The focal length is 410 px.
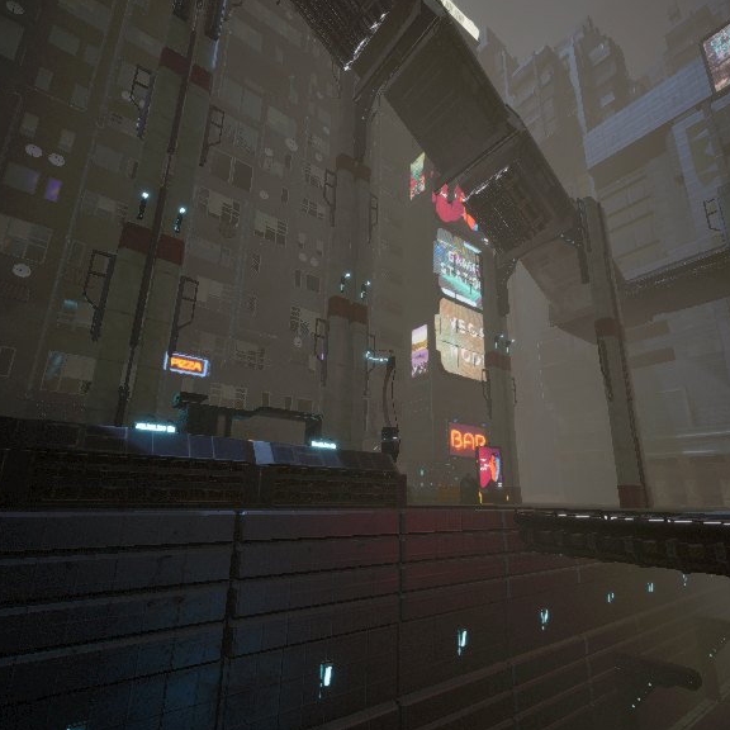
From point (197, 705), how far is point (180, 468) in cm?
581

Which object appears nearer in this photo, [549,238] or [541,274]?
[549,238]

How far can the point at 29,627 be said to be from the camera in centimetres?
830

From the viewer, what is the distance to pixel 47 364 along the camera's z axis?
1884 cm

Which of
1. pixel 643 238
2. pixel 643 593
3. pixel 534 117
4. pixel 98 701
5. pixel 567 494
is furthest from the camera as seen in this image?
pixel 534 117

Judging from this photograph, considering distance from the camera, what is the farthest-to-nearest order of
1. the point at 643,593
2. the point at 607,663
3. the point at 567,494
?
the point at 567,494 > the point at 643,593 > the point at 607,663

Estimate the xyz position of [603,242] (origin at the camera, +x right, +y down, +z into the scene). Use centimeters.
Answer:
(1431, -728, 2434)

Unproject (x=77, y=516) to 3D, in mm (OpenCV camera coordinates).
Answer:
(-6532, 3462, 9213)

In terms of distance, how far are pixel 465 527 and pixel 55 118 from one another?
92.9 feet

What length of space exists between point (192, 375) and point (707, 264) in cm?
3180

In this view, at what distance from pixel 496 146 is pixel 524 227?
17.0ft

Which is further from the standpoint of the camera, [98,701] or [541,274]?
[541,274]

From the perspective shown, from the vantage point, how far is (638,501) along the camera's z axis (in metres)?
19.3

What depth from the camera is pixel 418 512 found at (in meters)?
15.1

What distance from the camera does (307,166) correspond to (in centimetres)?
3127

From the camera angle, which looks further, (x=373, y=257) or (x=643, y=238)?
(x=643, y=238)

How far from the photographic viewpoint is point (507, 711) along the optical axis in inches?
603

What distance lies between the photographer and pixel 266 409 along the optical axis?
54.7 ft

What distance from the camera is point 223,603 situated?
10.5m

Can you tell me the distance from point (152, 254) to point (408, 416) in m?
22.8

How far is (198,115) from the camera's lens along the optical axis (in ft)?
61.2

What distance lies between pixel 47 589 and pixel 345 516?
7685 millimetres

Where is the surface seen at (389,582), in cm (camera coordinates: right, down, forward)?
(85, 746, 1360)
